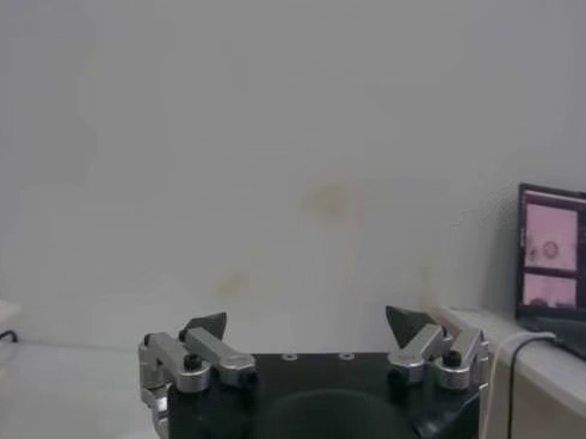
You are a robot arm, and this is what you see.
the surface at [36, 414] or the surface at [380, 177] nearer to camera the surface at [36, 414]
What depth does the camera see the surface at [203, 36] at (inches)? 27.0 inches
What's the distance between the surface at [203, 36] and the surface at [436, 148] (inches)? 18.4 inches
Estimate the distance from the camera to the surface at [78, 295]. [inches] 27.0 inches
Give me the range from the camera to the surface at [436, 148]. [inches] 29.3 inches
